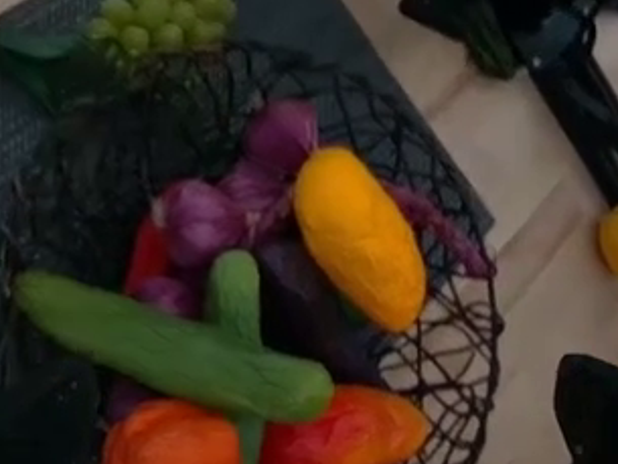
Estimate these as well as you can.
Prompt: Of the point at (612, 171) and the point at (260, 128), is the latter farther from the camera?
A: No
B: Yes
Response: A

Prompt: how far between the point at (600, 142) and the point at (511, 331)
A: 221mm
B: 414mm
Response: A

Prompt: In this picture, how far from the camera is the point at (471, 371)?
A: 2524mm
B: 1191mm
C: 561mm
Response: C

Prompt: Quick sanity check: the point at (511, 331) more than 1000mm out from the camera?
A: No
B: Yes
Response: A

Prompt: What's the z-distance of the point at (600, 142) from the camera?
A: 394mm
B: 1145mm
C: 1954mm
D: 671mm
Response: D

